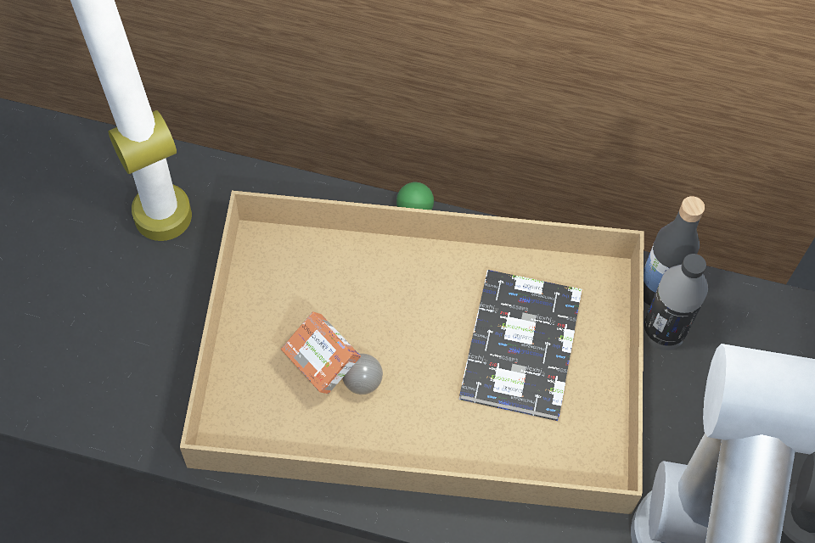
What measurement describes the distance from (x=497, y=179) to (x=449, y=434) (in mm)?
848

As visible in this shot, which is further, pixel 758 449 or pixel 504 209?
pixel 504 209

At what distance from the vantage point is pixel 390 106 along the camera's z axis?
232.0 centimetres

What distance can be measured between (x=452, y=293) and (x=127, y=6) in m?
0.904

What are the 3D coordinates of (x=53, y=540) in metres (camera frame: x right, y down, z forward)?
(-0.707, 0.538, 2.467)

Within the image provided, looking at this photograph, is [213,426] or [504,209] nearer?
[213,426]

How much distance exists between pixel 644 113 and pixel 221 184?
75.5cm

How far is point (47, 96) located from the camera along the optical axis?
2605 mm

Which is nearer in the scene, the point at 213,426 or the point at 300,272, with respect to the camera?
the point at 213,426

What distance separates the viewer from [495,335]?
1756 mm

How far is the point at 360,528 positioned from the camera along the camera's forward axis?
1634 mm

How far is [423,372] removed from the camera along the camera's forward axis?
5.722ft

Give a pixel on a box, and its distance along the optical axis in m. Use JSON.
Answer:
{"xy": [320, 352], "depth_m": 1.681}

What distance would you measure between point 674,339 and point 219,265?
65.0 cm

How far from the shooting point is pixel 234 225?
1821 mm

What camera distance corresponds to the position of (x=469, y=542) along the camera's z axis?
162.8 centimetres

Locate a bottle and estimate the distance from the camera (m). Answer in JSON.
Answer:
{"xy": [672, 245], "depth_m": 1.675}

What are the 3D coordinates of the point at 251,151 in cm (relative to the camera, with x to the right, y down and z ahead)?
(-32.5, -25.1, 258.1)

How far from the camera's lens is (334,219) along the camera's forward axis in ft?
6.003
